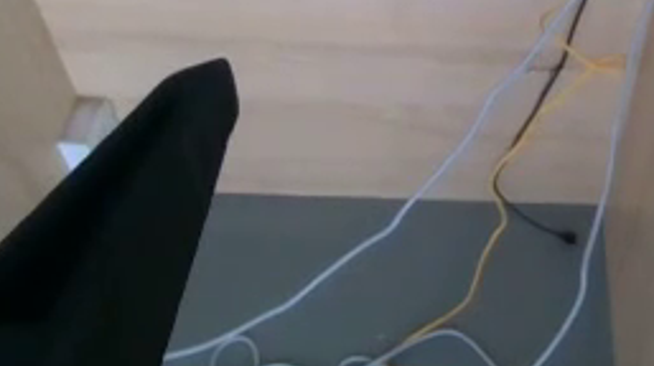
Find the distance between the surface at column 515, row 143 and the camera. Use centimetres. It's 116.6 centimetres away.
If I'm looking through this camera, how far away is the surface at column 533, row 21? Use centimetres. Estimated at 98.6 centimetres.
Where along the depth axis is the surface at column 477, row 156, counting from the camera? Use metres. That's 1.199 metres.
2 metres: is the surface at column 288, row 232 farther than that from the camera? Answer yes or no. no
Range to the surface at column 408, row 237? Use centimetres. Close to 125.8 centimetres.
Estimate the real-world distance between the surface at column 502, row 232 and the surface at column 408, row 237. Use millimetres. It's about 137 millimetres.
